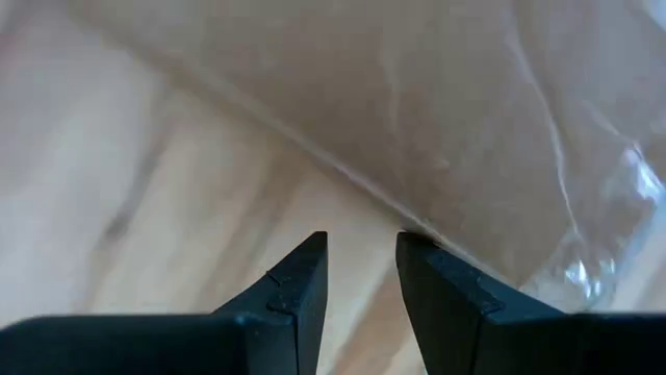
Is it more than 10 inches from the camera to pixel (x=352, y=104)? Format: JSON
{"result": false}
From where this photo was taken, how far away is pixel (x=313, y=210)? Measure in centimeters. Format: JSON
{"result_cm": 18.6}
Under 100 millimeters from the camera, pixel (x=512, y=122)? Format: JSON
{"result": false}
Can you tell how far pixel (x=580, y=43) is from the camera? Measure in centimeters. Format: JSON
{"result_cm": 19.6}
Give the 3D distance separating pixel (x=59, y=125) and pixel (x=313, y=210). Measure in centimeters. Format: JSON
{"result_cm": 12.9}
